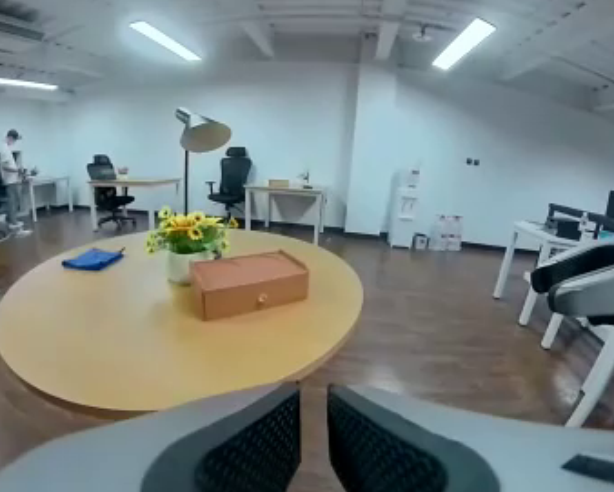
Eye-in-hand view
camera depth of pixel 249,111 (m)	4.10
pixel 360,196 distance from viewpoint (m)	4.21
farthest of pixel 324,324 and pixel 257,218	pixel 257,218
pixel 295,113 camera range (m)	4.05
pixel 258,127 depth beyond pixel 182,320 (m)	3.59
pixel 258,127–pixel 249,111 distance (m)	0.31
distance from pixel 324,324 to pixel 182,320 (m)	0.31
